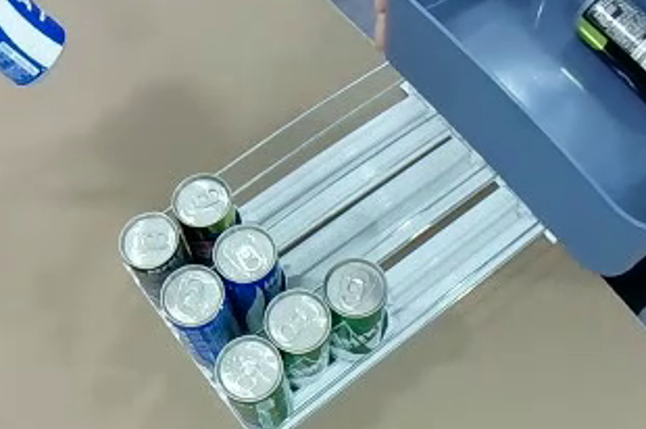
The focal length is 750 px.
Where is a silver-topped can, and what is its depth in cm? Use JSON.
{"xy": [294, 315], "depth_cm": 57.8}
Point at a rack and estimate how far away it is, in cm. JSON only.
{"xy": [369, 178], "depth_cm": 77.0}
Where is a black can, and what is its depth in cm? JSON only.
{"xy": [642, 53], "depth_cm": 51.6}
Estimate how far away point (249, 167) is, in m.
0.776
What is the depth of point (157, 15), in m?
0.841
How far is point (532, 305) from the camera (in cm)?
73.7
